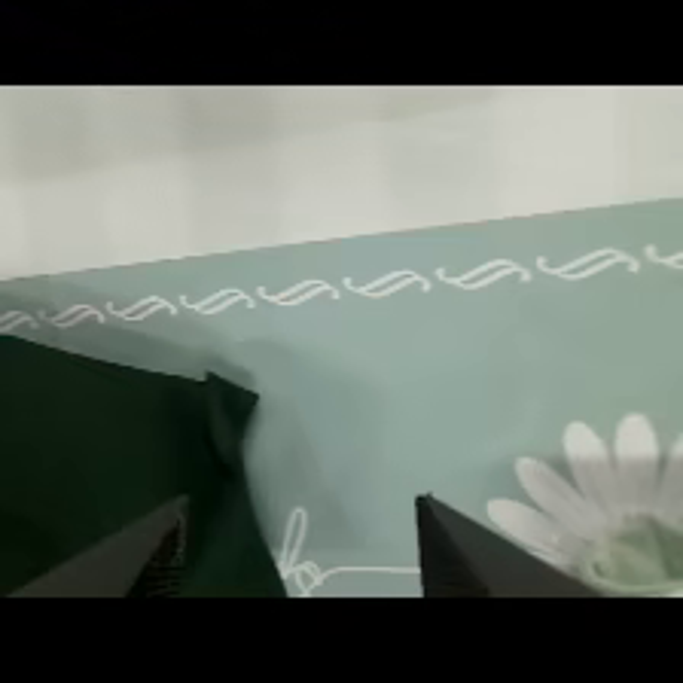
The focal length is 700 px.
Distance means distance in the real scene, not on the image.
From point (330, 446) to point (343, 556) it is 49 mm.
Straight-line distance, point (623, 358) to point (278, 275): 136 mm.
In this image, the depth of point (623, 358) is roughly 258 mm.
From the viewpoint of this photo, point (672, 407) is 256 mm away.
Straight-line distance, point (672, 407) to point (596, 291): 51 mm.
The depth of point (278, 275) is 290 mm.
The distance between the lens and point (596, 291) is 257 mm.
